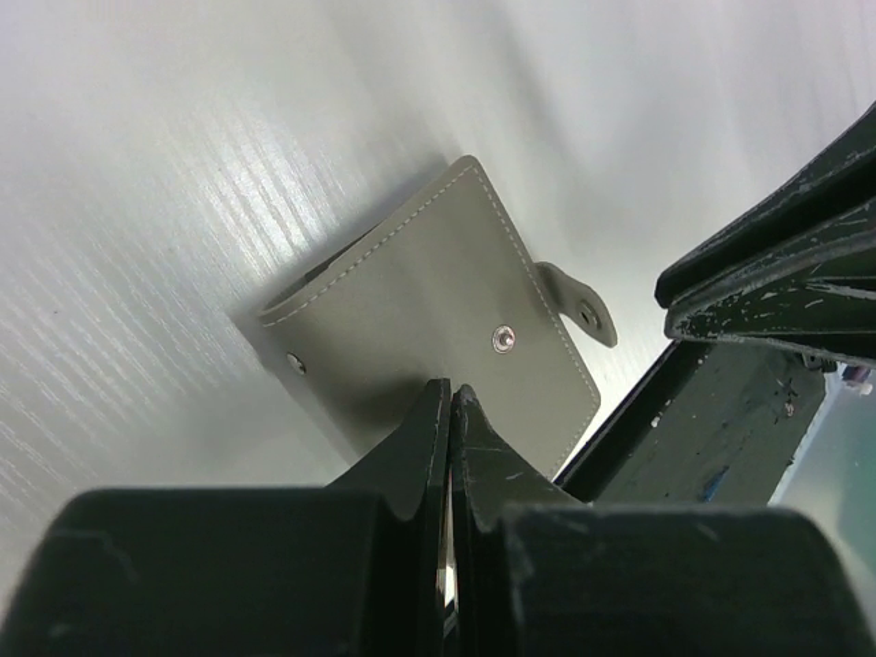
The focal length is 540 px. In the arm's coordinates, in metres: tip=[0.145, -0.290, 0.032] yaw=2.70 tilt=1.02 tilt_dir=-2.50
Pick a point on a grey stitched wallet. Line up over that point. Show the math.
Grey stitched wallet: pixel (405, 311)
Spot straight below the gripper: (409, 390)
Gap right in the picture: about -0.012 m
Gap up in the picture: about 0.024 m
Picture right, in the arm's axes = (cos(yaw), sin(yaw)) = (cos(2.70), sin(2.70)) = (-0.904, 0.427)
Picture up, in the arm's axes = (-sin(yaw), cos(yaw)) = (-0.427, -0.904)
Move = gap right * picture right + gap up * picture up = -0.012 * (-0.904, 0.427) + 0.024 * (-0.427, -0.904) = (0.001, -0.027) m
Target = tip + move = (0.145, -0.290) + (0.001, -0.027) = (0.146, -0.317) m
Distance to move = sqrt(0.001^2 + (-0.027)^2) = 0.027 m
Already lined up (within 0.02 m)? 0.027 >= 0.02, so no
